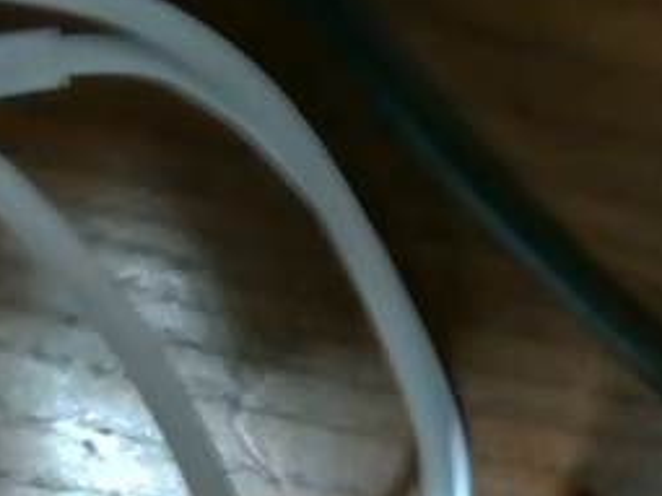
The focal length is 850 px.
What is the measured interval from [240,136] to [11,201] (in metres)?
0.021

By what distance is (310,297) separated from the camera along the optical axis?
81 mm

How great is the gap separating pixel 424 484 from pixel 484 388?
0.013 meters

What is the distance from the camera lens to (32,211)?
0.240ft

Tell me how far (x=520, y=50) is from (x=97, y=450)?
0.055 meters

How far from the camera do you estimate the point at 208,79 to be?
7.1 cm

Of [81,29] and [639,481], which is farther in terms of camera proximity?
[639,481]

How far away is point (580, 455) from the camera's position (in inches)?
3.65

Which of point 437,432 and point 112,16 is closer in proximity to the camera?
point 112,16

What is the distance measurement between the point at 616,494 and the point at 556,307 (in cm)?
2.6

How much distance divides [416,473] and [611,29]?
0.047m

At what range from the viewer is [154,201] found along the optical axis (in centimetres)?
7.5

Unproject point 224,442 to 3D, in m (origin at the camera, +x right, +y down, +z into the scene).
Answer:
(-0.011, 0.020, 0.086)

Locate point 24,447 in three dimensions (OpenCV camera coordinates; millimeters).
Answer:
(-32, 21, 83)

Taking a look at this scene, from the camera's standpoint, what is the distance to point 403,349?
0.277 ft

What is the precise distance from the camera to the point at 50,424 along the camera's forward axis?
8.2 centimetres

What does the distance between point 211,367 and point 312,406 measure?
1.1cm

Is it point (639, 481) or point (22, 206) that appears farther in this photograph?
point (639, 481)

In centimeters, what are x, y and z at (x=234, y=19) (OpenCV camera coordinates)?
(-0.8, -1.8, 6.9)

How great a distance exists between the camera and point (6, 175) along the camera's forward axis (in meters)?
0.071

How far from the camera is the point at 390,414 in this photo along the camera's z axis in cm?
8.7
